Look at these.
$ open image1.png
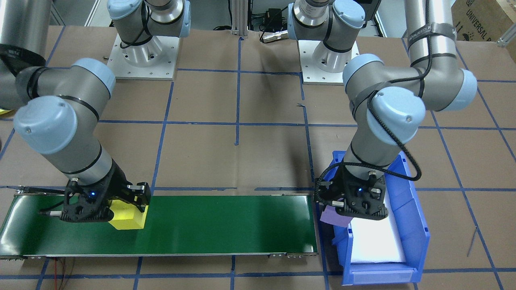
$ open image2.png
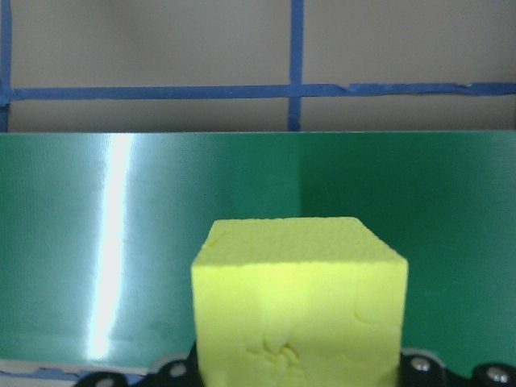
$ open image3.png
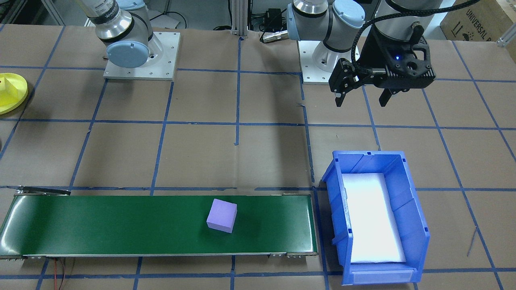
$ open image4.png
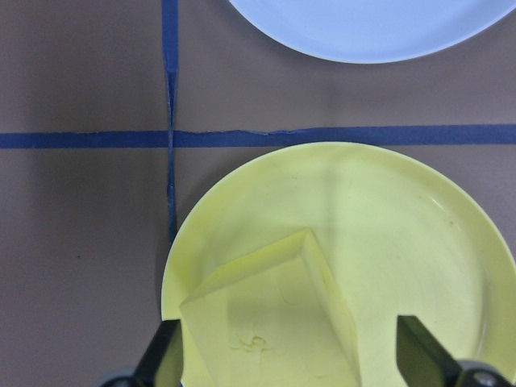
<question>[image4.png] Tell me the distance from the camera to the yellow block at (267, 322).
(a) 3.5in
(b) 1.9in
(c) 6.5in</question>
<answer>(c) 6.5in</answer>
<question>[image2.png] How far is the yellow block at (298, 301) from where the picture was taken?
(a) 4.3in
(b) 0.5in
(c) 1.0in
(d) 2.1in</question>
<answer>(a) 4.3in</answer>
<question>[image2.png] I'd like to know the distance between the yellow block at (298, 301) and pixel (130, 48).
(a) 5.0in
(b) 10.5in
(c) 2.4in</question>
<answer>(b) 10.5in</answer>
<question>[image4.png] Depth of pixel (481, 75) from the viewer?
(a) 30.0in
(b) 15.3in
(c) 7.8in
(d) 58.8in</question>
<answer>(c) 7.8in</answer>
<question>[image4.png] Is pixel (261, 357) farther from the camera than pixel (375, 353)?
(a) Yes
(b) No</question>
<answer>(b) No</answer>
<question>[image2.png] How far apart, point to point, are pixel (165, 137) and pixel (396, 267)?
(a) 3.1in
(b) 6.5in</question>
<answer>(b) 6.5in</answer>
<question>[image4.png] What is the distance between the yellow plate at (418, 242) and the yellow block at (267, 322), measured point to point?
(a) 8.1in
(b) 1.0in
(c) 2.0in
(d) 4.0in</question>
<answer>(d) 4.0in</answer>
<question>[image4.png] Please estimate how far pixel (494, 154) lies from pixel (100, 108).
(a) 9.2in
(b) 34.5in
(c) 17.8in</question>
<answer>(a) 9.2in</answer>
